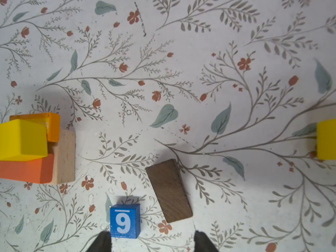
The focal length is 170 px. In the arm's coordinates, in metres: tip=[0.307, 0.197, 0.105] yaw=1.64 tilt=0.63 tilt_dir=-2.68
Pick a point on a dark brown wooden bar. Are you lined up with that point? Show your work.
Dark brown wooden bar: pixel (168, 191)
Spot straight below the gripper: (172, 206)
Offset right in the picture ≈ -0.002 m
Offset up in the picture ≈ 0.016 m
Picture right, in the arm's axes = (cos(yaw), sin(yaw)) = (cos(1.64), sin(1.64)) = (-0.069, 0.998)
Picture up, in the arm's axes = (-sin(yaw), cos(yaw)) = (-0.998, -0.069)
Move = offset right × picture right + offset up × picture up = -0.002 × (-0.069, 0.998) + 0.016 × (-0.998, -0.069) = (-0.016, -0.003) m
New position = tip + move = (0.307, 0.197) + (-0.016, -0.003) = (0.291, 0.194) m
Distance to move = √((-0.016)² + (-0.003)²) = 0.016 m
Lined up (within 0.02 m)? 0.016 < 0.02, so yes
